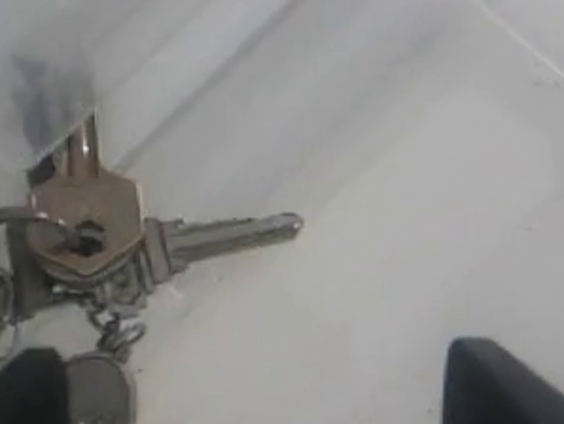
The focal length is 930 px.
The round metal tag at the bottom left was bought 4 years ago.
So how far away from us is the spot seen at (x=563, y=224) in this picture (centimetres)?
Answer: 28
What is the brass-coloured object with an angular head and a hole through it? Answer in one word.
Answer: Key
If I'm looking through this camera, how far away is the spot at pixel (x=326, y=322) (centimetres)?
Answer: 28
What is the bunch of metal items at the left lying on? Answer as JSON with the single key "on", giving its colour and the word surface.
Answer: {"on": "white surface"}
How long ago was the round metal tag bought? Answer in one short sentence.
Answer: The round metal tag was bought 4 years ago.
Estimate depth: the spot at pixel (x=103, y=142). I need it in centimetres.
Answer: 30
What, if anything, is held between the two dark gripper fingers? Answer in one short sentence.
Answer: The gripper isn't holding anything.
